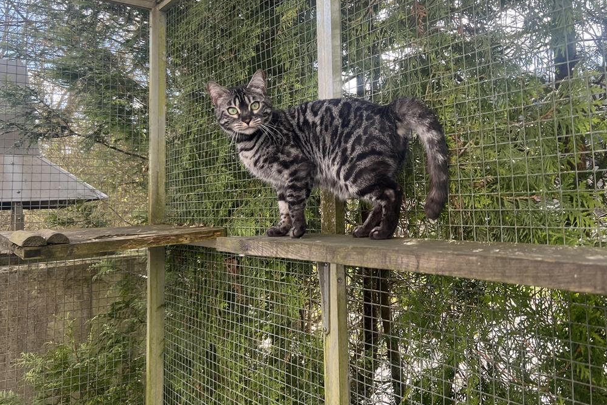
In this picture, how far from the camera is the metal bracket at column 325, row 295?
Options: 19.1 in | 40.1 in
40.1 in
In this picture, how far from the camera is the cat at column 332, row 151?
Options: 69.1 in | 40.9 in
40.9 in
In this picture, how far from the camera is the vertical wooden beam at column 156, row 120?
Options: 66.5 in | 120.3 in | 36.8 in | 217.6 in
66.5 in
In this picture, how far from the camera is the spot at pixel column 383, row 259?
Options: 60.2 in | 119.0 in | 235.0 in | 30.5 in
30.5 in
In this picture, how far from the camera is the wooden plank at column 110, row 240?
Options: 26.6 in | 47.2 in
47.2 in
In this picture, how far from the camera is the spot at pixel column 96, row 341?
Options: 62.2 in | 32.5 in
62.2 in
